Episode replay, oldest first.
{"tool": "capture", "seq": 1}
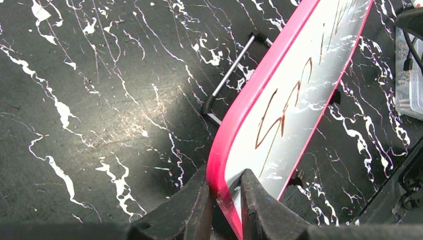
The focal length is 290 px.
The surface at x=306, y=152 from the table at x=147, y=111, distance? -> 23.3 cm
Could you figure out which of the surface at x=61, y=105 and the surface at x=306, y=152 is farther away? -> the surface at x=306, y=152
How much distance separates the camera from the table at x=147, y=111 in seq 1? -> 33.9 cm
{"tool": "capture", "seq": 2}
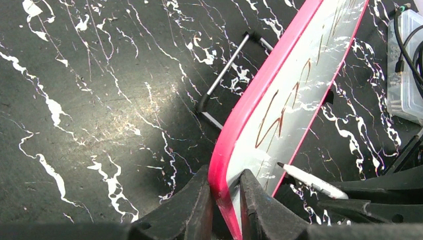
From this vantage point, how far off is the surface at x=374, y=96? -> 50.4 cm
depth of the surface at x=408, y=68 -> 49.4 cm
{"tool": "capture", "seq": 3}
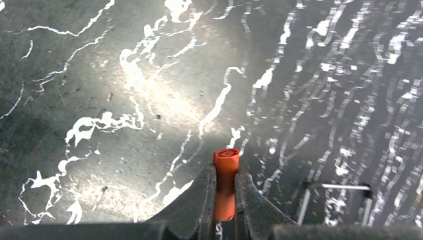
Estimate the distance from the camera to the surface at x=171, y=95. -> 27.8 cm
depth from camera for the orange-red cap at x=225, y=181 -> 13.1 cm
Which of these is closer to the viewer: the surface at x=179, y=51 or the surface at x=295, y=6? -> the surface at x=179, y=51
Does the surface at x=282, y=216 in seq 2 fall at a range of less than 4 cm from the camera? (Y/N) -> N
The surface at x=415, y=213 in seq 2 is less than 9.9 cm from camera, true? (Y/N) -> N
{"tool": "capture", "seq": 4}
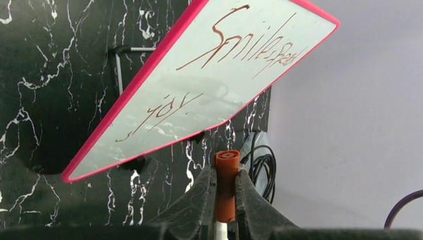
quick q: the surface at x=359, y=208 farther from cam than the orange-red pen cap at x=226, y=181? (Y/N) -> Y
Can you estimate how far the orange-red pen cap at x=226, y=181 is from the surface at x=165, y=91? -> 14.0 cm
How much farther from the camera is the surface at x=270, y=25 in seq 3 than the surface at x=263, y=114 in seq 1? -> 19.1 cm
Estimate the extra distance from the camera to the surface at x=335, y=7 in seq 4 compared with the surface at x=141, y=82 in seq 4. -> 64.0 cm
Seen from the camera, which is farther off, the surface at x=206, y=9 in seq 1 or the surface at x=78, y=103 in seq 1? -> the surface at x=206, y=9 in seq 1
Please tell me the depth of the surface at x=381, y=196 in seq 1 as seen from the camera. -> 45.2 cm
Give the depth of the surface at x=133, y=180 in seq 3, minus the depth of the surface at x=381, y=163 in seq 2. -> -21.2 cm
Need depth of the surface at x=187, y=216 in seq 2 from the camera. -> 8.1 cm
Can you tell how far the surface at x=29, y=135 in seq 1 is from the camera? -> 29.2 cm
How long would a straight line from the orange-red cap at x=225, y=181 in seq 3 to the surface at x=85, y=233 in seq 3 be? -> 10.1 cm
